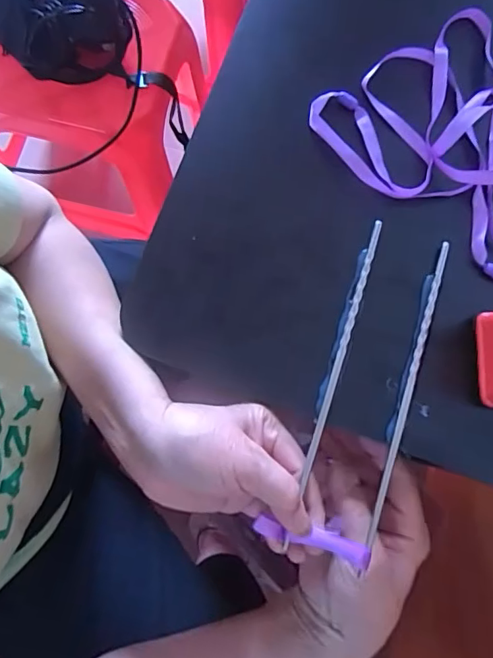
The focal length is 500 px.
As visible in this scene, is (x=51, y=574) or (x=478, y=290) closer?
(x=478, y=290)

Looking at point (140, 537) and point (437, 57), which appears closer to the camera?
point (437, 57)

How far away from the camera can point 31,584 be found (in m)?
0.51

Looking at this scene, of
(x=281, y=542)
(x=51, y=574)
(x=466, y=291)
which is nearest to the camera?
(x=281, y=542)

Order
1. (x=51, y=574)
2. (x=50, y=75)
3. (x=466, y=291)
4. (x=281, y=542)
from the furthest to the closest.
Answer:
(x=50, y=75)
(x=51, y=574)
(x=466, y=291)
(x=281, y=542)

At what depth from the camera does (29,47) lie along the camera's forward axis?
60.5 cm

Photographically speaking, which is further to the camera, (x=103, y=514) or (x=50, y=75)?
(x=50, y=75)

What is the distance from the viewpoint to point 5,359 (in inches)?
11.35

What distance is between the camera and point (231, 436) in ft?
1.02

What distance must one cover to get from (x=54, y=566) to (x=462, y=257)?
1.537 ft

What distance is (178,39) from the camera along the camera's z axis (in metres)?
0.74

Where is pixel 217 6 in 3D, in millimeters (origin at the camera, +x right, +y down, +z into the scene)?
(-51, -582, 839)

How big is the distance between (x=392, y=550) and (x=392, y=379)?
111mm

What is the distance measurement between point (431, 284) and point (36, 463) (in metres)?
0.30

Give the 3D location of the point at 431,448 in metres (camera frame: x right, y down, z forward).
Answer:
(0.118, 0.074, 0.350)

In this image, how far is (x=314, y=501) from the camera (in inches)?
13.56

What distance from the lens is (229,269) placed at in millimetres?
351

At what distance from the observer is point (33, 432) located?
0.33 metres

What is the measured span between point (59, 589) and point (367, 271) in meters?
0.42

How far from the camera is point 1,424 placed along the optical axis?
0.30 metres

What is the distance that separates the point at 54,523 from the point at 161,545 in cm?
14.3

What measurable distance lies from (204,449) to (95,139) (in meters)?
0.58

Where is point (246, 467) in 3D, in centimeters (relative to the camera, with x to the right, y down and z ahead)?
(-0.1, 7.7, 30.2)
